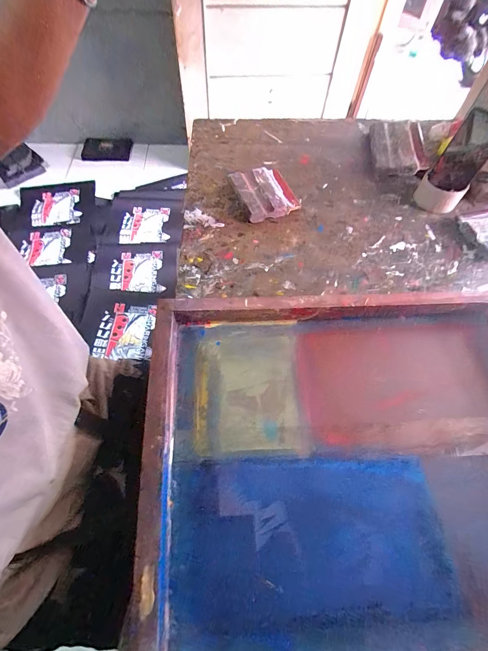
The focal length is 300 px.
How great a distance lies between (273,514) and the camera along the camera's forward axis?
1.193ft

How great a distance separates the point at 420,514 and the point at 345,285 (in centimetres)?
34.1

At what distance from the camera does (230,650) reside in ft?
0.986

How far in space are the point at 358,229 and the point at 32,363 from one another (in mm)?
578

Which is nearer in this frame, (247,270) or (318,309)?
(318,309)

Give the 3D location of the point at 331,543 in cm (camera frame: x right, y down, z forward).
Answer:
(10.2, 25.2, 35.2)

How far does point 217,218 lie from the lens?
1.986 feet

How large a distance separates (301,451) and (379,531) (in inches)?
4.76

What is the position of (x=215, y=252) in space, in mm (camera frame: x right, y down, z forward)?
(-53, -136, 564)

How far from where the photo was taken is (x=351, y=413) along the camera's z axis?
42.4 cm

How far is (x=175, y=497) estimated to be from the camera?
1.200 feet

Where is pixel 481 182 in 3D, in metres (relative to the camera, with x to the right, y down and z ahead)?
(0.515, -0.311, 0.658)

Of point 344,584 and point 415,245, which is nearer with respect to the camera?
point 344,584

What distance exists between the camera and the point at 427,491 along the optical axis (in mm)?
375

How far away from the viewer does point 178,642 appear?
0.984 ft

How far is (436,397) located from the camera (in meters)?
0.435

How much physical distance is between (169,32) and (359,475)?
73.56 inches

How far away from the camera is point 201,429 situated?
1.337 feet

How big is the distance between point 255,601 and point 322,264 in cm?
48.5

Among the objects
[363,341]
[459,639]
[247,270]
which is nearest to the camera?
[459,639]

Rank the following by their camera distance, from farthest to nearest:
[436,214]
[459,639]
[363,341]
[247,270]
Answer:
[436,214]
[247,270]
[363,341]
[459,639]

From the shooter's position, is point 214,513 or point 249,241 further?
point 249,241

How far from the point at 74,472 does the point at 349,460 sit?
35.3cm
